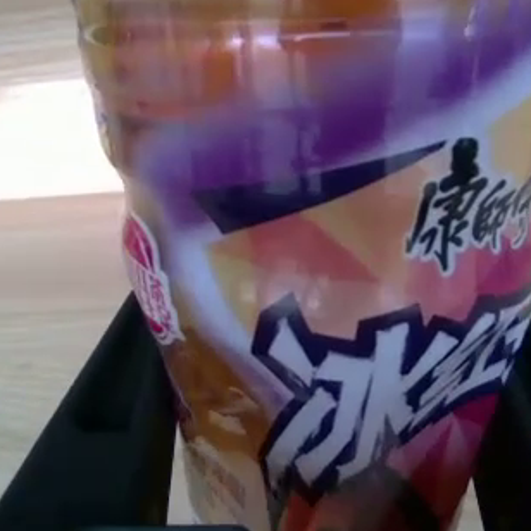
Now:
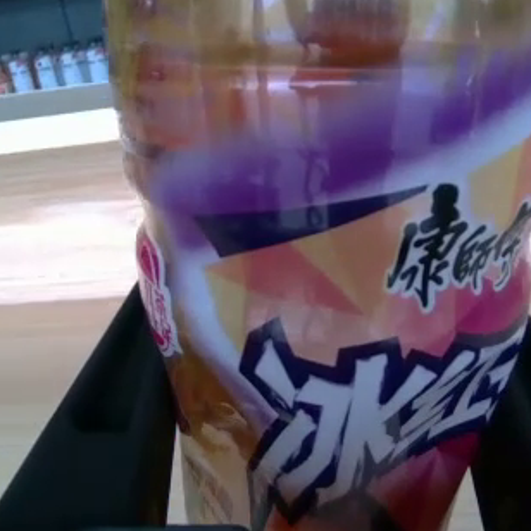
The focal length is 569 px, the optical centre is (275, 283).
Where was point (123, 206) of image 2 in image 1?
hidden
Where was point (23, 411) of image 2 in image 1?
out of view
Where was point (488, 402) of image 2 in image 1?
on the gripper
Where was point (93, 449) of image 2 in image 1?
on the gripper
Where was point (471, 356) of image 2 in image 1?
on the gripper
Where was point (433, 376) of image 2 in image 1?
on the gripper
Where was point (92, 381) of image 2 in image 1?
on the gripper
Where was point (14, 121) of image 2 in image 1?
out of view
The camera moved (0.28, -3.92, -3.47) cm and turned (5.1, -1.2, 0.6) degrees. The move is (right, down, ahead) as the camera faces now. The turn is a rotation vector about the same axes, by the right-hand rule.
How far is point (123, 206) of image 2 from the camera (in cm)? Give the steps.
Same point in image 1: hidden, so can't triangulate
Estimated depth ~ 43.3 cm
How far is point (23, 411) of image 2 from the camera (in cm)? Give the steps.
Same point in image 1: out of view, so can't triangulate
Estimated depth ~ 34.7 cm
